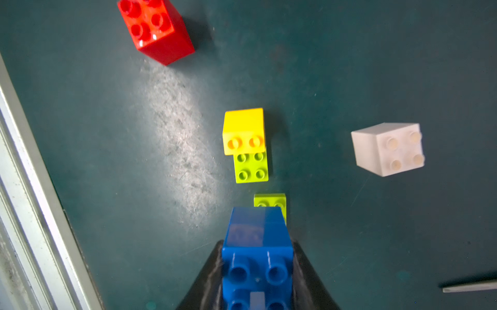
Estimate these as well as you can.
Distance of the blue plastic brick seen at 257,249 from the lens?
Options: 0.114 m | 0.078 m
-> 0.078 m
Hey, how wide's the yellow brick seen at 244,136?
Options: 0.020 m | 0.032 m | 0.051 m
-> 0.032 m
